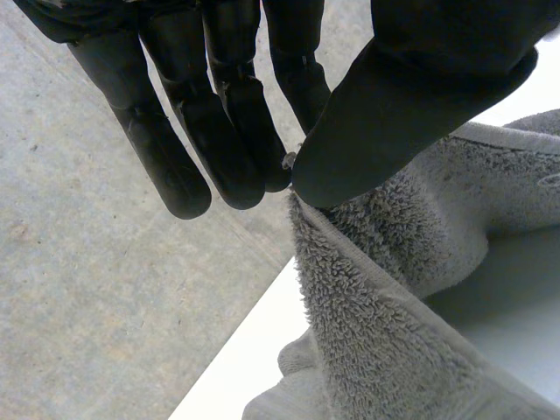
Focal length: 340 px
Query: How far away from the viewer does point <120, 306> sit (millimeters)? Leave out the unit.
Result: 612
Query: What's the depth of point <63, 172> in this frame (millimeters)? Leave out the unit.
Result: 591
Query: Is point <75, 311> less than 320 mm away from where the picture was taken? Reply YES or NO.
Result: NO.
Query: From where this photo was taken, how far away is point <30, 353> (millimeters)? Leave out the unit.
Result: 557
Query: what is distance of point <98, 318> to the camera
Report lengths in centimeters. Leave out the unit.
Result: 60
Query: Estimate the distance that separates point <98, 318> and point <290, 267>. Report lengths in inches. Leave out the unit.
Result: 14
